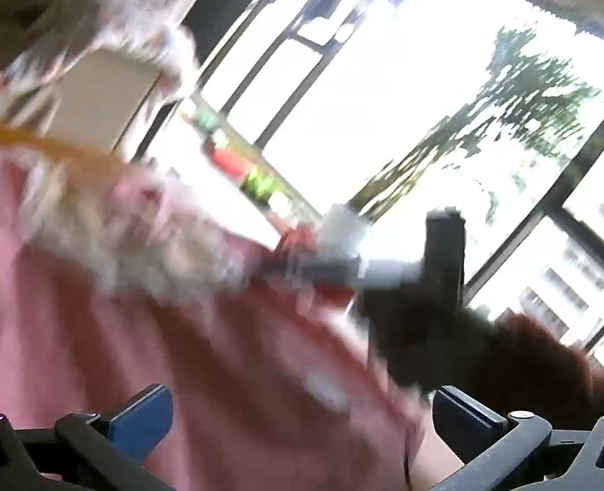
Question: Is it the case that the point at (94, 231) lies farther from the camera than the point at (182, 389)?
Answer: yes

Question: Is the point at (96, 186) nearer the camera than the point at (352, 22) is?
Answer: yes

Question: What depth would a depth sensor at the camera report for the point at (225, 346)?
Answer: 28.8 centimeters

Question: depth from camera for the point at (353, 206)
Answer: 221.9 centimeters

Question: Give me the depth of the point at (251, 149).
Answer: 323.5 centimeters

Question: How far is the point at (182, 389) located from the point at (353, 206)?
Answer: 202.8 centimeters

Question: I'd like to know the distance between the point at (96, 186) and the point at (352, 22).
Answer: 304.6 centimeters

